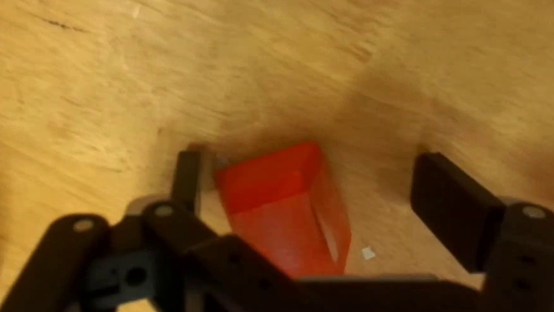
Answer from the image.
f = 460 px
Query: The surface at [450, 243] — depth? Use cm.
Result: 14.6 centimetres.
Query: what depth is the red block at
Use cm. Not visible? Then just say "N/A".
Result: 13.5 centimetres.
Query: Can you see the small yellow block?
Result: No.
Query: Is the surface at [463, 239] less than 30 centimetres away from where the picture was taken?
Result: Yes.
